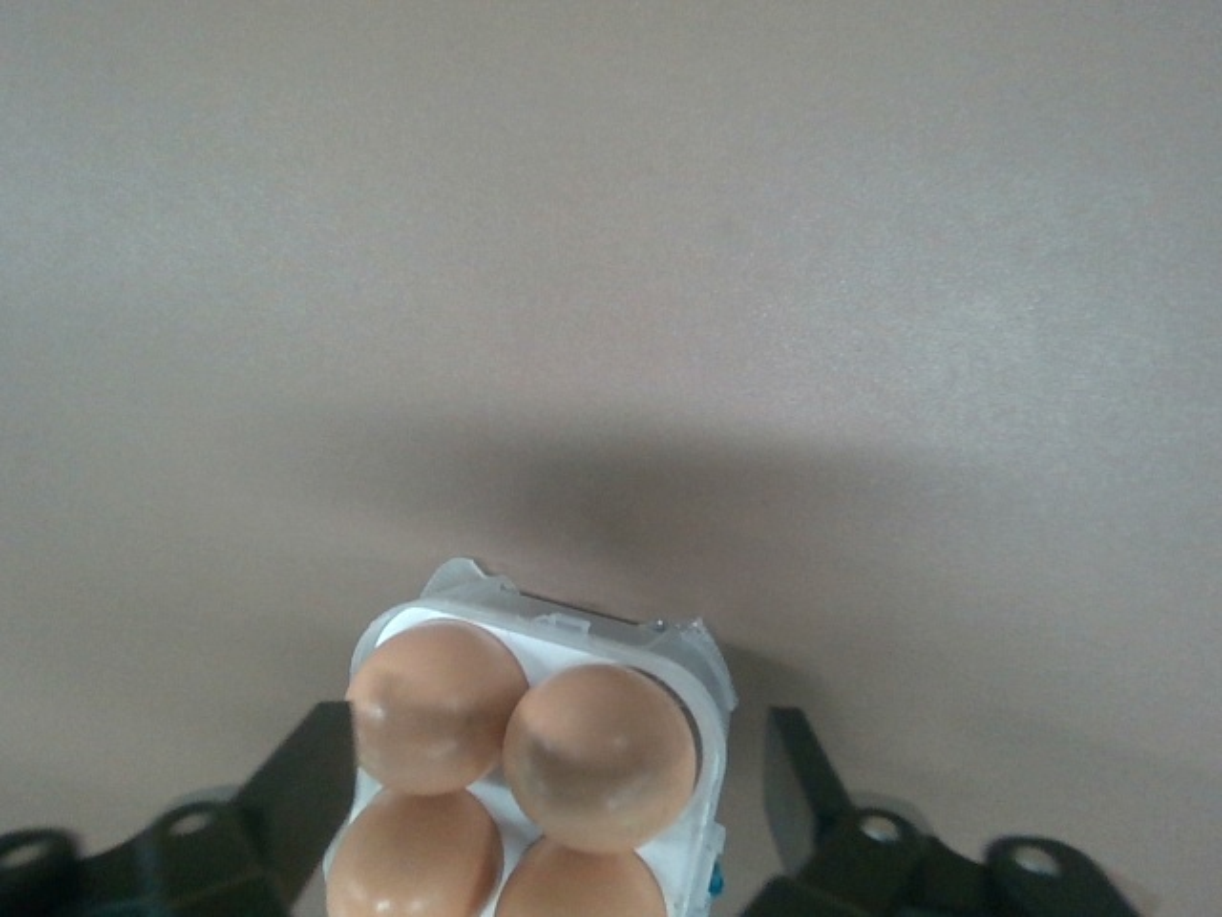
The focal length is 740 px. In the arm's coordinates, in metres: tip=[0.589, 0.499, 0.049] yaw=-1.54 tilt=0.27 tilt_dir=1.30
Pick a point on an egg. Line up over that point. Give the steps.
Egg: pixel (596, 757)
Going straight down, the gripper lands at: (567, 730)
Offset right in the image ≈ 0.007 m
Offset up in the image ≈ -0.005 m
Image right, in the arm's axes = (cos(yaw), sin(yaw)) = (cos(-1.54), sin(-1.54)) = (0.031, -1.000)
Image up, in the arm's axes = (-sin(yaw), cos(yaw)) = (1.000, 0.031)
Move = offset right × image right + offset up × image up = 0.007 × (0.031, -1.000) + (-0.005) × (1.000, 0.031) = (-0.005, -0.007) m
Target = tip + move = (0.589, 0.499) + (-0.005, -0.007) = (0.584, 0.492) m
Length of the move = √((-0.005)² + (-0.007)²) = 0.009 m
Lined up before the move (within 0.02 m)? 0.009 < 0.02, so yes
